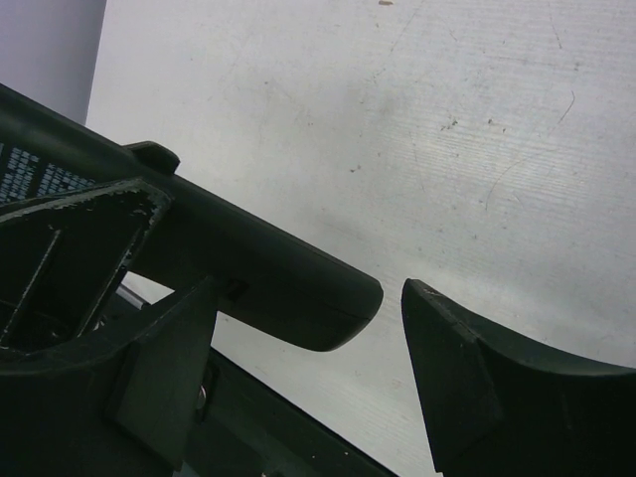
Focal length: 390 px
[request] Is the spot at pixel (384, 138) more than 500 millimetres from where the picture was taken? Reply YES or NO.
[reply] NO
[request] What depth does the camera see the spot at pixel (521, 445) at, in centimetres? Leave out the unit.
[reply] 6.7
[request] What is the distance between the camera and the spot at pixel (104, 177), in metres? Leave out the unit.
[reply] 0.131
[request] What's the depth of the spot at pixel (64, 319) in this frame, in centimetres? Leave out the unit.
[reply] 14.3
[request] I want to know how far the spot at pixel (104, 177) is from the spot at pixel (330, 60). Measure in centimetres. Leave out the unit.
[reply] 25.0
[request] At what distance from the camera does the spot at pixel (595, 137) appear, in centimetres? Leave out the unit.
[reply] 23.4
